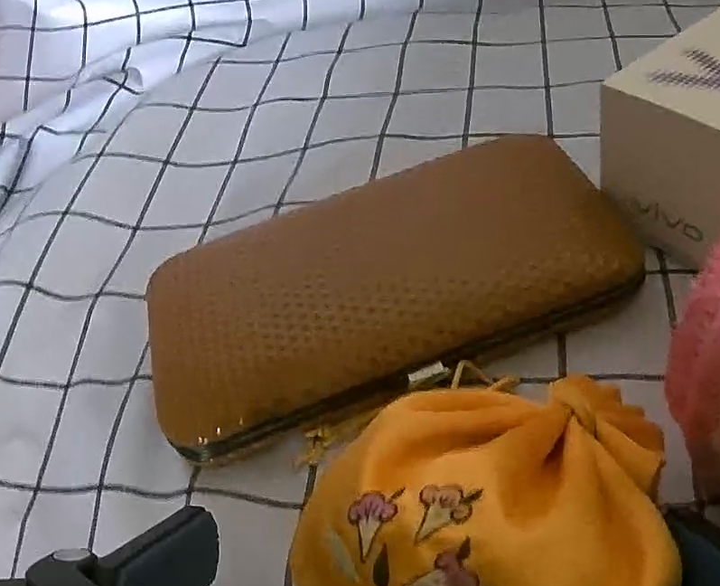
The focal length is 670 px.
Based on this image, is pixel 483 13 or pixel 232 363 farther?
pixel 483 13

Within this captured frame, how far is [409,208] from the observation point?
0.211 metres

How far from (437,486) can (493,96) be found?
212 millimetres

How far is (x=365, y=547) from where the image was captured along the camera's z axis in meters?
0.112

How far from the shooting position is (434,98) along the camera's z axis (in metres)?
0.290

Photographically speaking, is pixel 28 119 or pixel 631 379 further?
pixel 28 119

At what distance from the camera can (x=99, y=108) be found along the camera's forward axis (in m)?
0.346

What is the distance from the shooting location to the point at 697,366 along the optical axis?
110mm

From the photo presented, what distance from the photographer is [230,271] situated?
0.212m

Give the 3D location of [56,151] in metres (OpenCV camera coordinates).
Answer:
(-0.161, -0.077, 0.327)

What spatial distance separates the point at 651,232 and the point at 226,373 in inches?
5.34

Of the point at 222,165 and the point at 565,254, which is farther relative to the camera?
the point at 222,165

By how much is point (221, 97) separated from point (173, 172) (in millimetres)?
58

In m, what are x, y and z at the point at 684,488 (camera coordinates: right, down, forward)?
(0.079, 0.047, 0.146)

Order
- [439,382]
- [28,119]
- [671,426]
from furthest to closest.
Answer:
[28,119] > [439,382] > [671,426]

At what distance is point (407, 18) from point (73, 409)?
0.854 feet

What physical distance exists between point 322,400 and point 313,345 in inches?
0.60

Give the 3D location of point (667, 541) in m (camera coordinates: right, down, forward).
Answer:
(0.057, 0.046, 0.110)

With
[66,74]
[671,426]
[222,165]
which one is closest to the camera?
[671,426]

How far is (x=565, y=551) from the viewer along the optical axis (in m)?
0.106

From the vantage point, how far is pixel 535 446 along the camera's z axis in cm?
12.3

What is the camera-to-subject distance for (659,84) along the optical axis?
174 millimetres

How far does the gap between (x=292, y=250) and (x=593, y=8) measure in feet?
0.757
